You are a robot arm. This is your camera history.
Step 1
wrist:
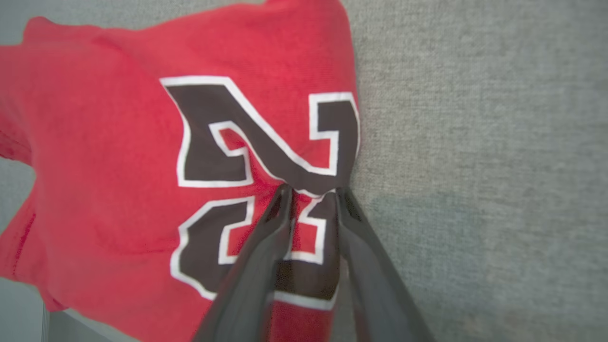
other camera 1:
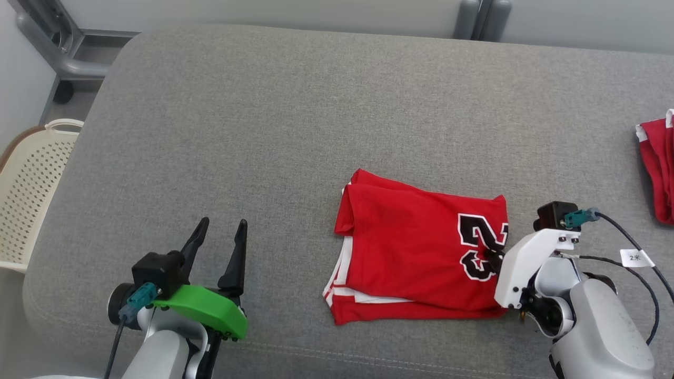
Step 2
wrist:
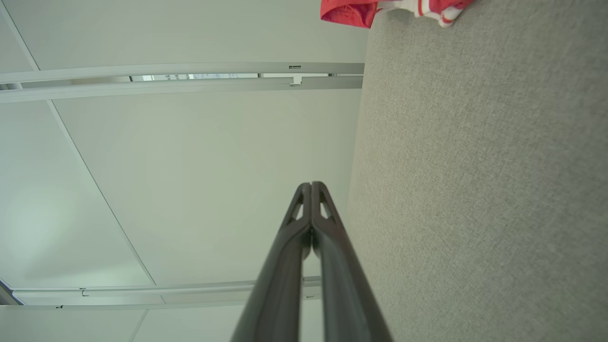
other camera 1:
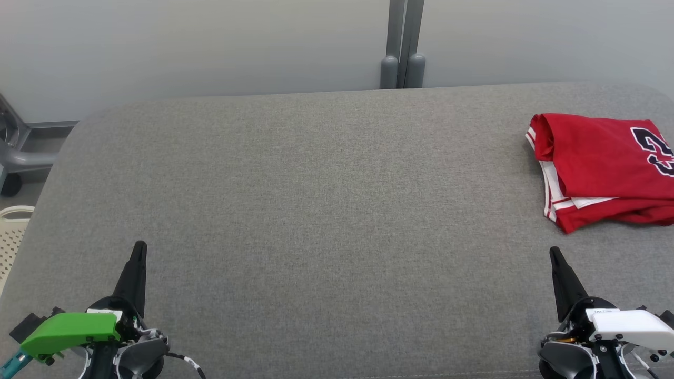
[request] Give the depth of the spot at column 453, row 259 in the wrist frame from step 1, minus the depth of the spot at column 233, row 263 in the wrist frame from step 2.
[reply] -102.7 cm.
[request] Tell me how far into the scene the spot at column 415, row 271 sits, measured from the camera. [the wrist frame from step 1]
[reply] 8.1 cm.
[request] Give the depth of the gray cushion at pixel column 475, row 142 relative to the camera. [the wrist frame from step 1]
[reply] 7.5 cm.
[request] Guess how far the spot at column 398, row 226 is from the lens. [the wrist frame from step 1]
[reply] 8.3 cm.
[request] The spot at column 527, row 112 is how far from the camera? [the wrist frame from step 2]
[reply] 12.7 cm.
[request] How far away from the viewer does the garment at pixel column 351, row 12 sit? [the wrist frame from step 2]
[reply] 25.1 cm.
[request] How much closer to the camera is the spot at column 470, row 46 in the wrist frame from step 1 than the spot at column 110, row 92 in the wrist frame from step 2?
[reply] 59.9 cm.
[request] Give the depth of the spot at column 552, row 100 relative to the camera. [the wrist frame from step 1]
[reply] 6.9 cm.
